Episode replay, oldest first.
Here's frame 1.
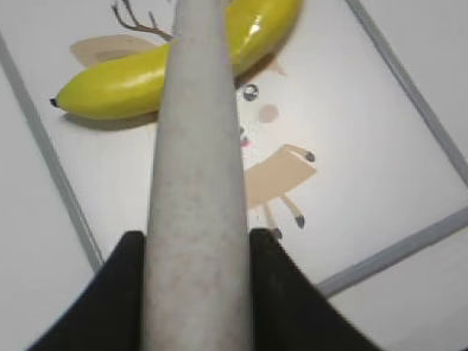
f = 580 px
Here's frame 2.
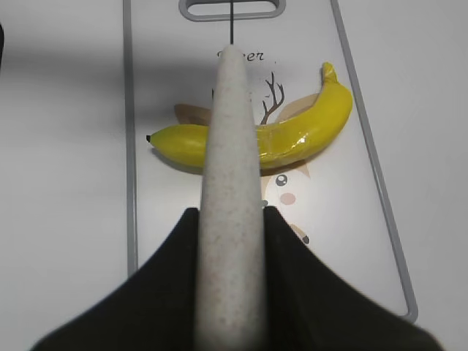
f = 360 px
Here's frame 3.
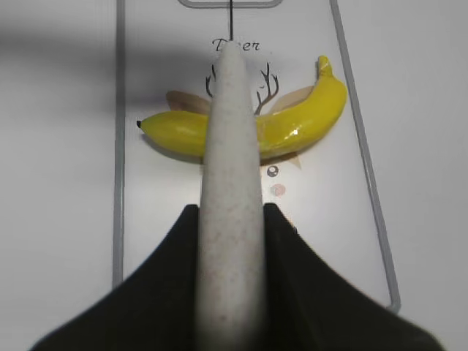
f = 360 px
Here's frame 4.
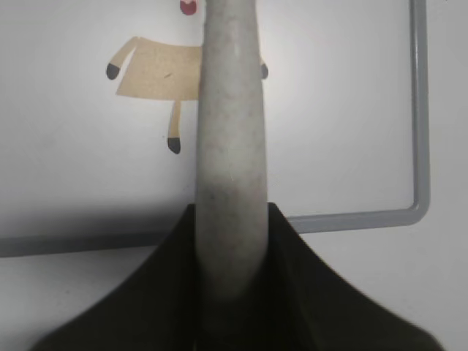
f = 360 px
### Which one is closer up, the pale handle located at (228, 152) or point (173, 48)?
Between the pale handle located at (228, 152) and point (173, 48), the lens is nearest to the pale handle located at (228, 152).

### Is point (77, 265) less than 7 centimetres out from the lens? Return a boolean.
false

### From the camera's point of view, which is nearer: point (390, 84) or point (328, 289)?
Looking at point (390, 84) and point (328, 289), the camera sits closer to point (328, 289).

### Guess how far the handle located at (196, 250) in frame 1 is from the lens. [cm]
The camera is separated from the handle located at (196, 250) in frame 1 by 9.7 centimetres.

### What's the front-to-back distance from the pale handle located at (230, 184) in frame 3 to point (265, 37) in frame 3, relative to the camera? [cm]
Measured from the camera, point (265, 37) in frame 3 sits behind the pale handle located at (230, 184) in frame 3 by 24.8 centimetres.

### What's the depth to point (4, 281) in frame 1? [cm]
Point (4, 281) in frame 1 is at a depth of 34.2 centimetres.

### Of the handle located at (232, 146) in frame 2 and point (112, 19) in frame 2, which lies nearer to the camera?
Measured from the camera, the closer of the handle located at (232, 146) in frame 2 and point (112, 19) in frame 2 is the handle located at (232, 146) in frame 2.

